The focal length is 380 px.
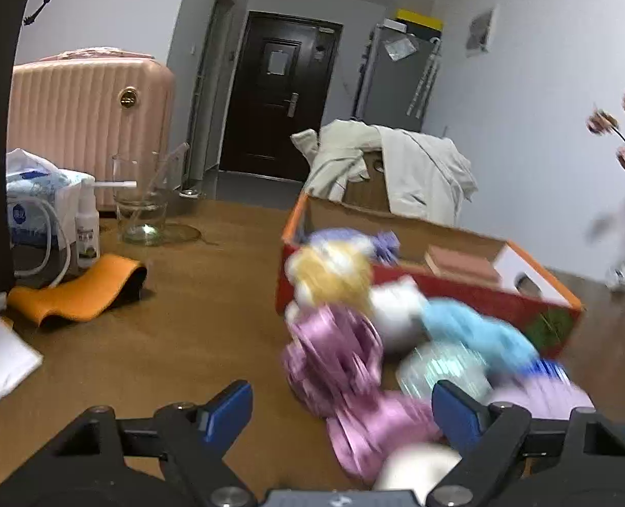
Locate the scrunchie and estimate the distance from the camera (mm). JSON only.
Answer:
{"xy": [334, 355], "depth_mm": 215}

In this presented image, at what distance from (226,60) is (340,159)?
3.65m

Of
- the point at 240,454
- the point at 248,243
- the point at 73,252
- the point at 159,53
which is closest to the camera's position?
the point at 240,454

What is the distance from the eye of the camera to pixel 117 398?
21.7 cm

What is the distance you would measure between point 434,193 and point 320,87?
3.81 m

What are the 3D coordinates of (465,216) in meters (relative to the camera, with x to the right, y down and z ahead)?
(0.822, -0.214, 1.944)

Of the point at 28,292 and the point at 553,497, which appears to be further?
the point at 28,292

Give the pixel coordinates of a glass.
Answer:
(141,208)

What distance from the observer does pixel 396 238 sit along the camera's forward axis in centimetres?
50.5

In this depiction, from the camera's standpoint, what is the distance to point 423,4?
10.053ft

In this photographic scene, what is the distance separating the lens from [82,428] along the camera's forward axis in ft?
0.25

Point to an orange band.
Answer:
(74, 294)

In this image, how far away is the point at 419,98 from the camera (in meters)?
2.89

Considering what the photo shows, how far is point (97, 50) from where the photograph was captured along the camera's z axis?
1.565 ft

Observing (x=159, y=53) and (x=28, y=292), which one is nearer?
(x=28, y=292)

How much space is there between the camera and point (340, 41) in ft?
13.86

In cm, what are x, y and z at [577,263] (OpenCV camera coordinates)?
(85.0, 1.2, 101.3)

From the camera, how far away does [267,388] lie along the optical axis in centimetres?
25.8

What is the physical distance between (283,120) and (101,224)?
4.42 m

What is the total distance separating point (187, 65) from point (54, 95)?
2811 millimetres
